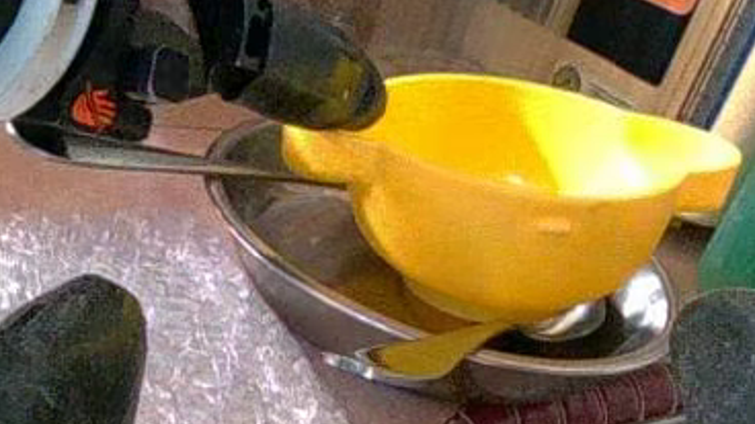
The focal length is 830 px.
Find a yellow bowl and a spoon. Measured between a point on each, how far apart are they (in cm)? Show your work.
Yellow bowl: at (520, 232), depth ≈ 22.7 cm
Spoon: at (427, 359), depth ≈ 21.3 cm
Gap in the image plane ≈ 4.3 cm
Depth gap = 22.7 − 21.3 = 1.4 cm
Total distance = √(gap in the image plane² + depth gap²) = √(4.3² + 1.4²) = 4.5 cm
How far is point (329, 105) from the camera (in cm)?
23.3
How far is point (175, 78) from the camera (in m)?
0.194
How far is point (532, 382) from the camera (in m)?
0.223
